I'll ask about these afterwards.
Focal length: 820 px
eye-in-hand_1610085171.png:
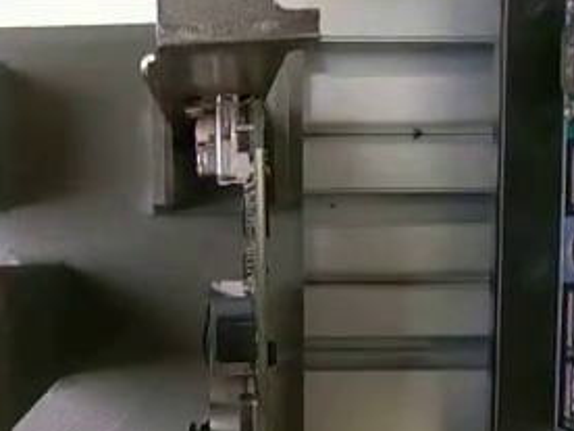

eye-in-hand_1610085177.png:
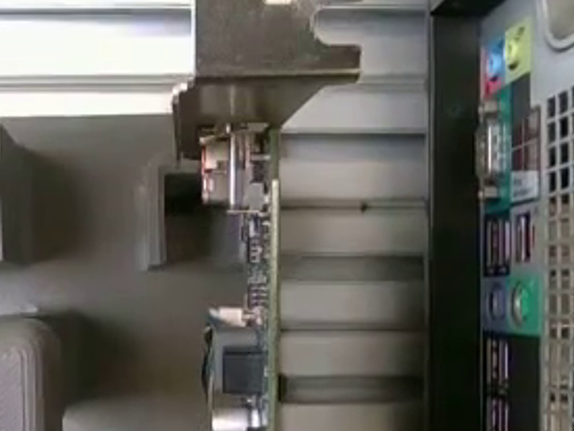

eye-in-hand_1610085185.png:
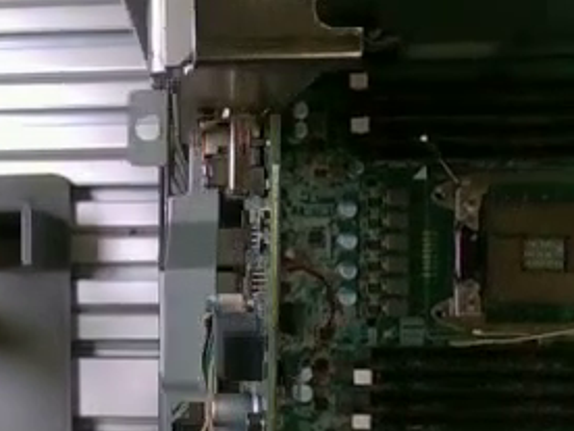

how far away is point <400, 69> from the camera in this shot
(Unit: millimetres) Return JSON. {"answer_mm": 411}
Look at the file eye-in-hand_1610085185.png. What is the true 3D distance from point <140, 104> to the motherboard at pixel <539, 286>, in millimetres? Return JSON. {"answer_mm": 222}
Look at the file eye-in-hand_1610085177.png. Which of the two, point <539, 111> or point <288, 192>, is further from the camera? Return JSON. {"answer": "point <288, 192>"}
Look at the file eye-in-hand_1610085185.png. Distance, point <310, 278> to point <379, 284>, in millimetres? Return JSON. {"answer_mm": 32}
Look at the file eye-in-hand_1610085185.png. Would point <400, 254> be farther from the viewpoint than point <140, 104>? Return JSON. {"answer": true}
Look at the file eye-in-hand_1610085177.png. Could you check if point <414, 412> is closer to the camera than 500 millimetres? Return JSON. {"answer": true}
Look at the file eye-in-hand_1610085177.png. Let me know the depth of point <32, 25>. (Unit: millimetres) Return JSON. {"answer_mm": 268}
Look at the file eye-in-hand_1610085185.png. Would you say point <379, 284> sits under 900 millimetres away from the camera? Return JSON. {"answer": true}
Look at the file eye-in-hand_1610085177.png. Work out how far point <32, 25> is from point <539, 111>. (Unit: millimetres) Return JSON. {"answer_mm": 156}
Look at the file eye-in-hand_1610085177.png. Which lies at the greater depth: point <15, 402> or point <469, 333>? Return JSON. {"answer": "point <469, 333>"}
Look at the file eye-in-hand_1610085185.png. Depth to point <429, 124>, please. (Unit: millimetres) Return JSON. {"answer_mm": 408}
